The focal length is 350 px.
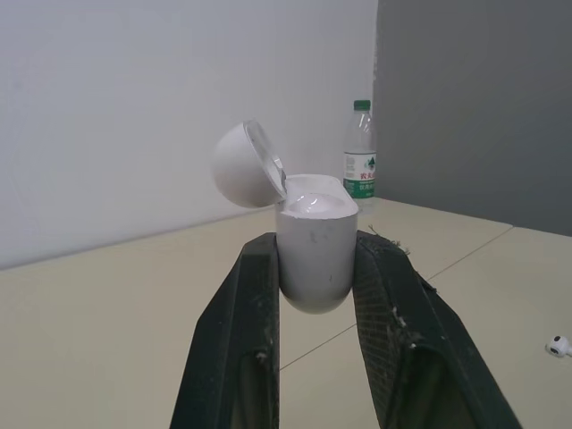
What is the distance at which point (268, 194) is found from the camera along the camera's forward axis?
0.081m

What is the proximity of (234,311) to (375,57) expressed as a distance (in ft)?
2.986

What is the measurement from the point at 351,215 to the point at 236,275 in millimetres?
30

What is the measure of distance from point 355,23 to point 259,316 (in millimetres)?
875

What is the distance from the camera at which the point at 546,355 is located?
0.957 ft

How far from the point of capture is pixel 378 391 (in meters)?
0.071

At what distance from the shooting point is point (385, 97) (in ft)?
2.790

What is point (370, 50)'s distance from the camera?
0.843 m

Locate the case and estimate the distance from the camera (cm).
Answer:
[313,254], 8.2 cm

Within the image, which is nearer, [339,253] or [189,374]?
[189,374]

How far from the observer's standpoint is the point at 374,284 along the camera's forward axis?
7.5cm

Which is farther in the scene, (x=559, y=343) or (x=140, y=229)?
(x=140, y=229)

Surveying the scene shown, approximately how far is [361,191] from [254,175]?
0.634 metres

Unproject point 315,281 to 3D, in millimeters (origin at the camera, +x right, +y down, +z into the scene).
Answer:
(7, 17, 84)

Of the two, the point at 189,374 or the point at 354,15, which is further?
the point at 354,15

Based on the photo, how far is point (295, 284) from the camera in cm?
8.6

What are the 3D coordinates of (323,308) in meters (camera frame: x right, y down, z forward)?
(0.009, 0.024, 0.088)

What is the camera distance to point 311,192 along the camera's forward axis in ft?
0.286
